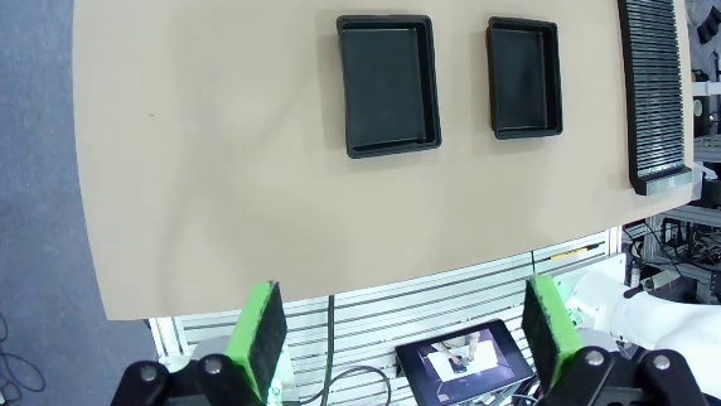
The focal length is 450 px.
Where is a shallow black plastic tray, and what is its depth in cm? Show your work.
Location: (387, 49)
Edge pixels: (384, 16), (394, 153)
Apparent size = √((394 − 384)² + (153 − 16)²) = 137 px
True size ≈ 18.9 cm
Depth = focal length × true size ÷ apparent size = 450 × 18.9 ÷ 137 = 62.1 cm
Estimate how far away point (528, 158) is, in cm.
74.0
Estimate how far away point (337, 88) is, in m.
0.612
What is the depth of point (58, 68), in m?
1.127
